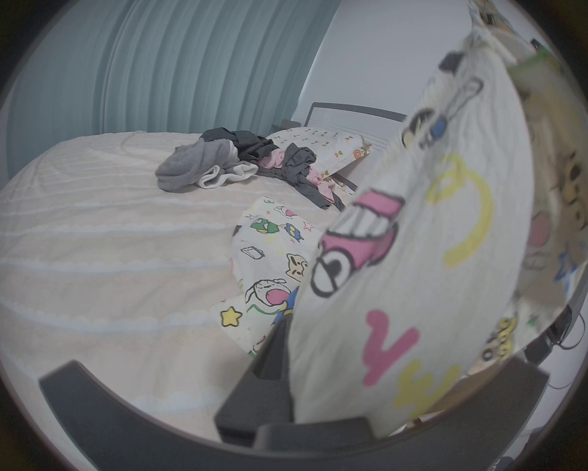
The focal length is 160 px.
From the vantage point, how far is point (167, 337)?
0.360 ft

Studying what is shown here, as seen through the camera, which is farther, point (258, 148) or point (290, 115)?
point (290, 115)

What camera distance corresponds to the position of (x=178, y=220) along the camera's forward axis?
0.753 ft

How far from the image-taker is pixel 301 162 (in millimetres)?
520

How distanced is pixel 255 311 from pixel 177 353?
8.8 cm

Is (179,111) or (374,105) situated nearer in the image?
(374,105)

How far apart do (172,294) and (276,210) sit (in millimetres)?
242

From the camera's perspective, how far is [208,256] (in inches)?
7.94

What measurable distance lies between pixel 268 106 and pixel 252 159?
1256 millimetres

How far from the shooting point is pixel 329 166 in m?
0.70

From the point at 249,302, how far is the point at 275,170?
0.49 m

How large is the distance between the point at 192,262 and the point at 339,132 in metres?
0.96

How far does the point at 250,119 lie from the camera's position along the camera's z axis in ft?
4.14

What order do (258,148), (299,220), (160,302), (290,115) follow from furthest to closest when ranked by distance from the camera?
1. (290,115)
2. (258,148)
3. (299,220)
4. (160,302)

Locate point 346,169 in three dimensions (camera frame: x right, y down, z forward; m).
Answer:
(0.310, -0.376, 0.846)

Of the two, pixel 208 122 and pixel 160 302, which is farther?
pixel 208 122

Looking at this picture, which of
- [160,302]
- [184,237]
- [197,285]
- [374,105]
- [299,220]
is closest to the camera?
[160,302]

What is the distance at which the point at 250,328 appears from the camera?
0.482ft

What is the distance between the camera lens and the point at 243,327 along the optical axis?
0.15 m

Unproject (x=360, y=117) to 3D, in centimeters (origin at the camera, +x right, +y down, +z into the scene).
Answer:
(38.0, -66.3, 72.6)

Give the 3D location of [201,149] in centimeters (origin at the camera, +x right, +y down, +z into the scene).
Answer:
(-21.7, -20.2, 31.4)

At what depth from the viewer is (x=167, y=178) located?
27.0 cm

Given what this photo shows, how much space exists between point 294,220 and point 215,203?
16.7cm
